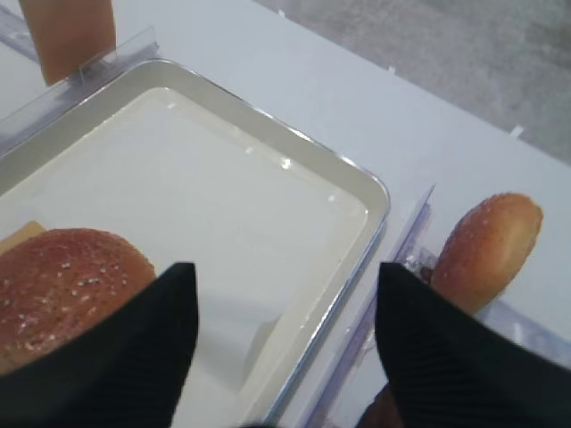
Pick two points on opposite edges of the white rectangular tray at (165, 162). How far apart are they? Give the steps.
Physical size ~ 25.3 cm
Edge pixels: (16, 148), (322, 329)
Size in the image = sqrt((322 - 16)**2 + (329 - 148)**2) = 356 px
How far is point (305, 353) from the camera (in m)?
0.269
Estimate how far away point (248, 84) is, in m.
0.436
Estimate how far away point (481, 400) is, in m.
0.060
